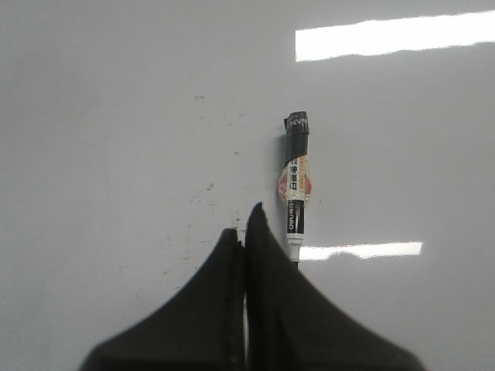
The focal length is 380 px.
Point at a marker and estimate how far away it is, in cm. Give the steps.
Pixel: (295, 183)
Endpoints: (278, 188), (310, 188)
Apparent size = 310 − 278 = 32 px
Physical size ≈ 2.8 cm
Distance = focal length × physical size ÷ apparent size = 380 × 2.8 ÷ 32 = 33.2 cm
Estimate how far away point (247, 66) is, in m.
0.383
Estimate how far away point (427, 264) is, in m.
0.325
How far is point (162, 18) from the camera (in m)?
0.403
